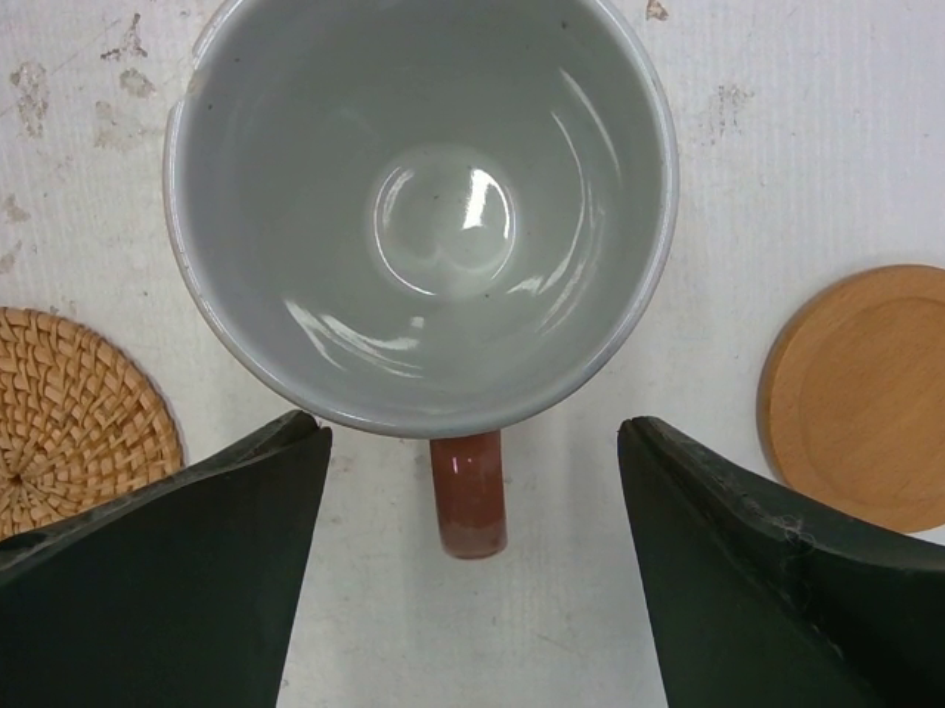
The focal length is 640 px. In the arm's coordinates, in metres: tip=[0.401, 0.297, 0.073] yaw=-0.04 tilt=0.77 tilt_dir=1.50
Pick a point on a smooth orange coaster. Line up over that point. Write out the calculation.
Smooth orange coaster: at (898, 379)
Going straight down, the gripper lands at: (469, 431)
Gap right in the picture ≈ 0.140 m
Gap up in the picture ≈ 0.004 m
Picture right, in the arm's axes = (cos(yaw), sin(yaw)) = (cos(-0.04), sin(-0.04)) = (0.999, -0.040)
Picture up, in the arm's axes = (-sin(yaw), cos(yaw)) = (0.040, 0.999)
Move = gap right × picture right + gap up × picture up = 0.140 × (0.999, -0.040) + 0.004 × (0.040, 0.999) = (0.140, -0.002) m
Goal = tip + move = (0.401, 0.297) + (0.140, -0.002) = (0.541, 0.295) m
Length of the move = √(0.140² + (-0.002)²) = 0.140 m
Lined up to begin with (within 0.02 m)? 0.140 ≥ 0.02, so no
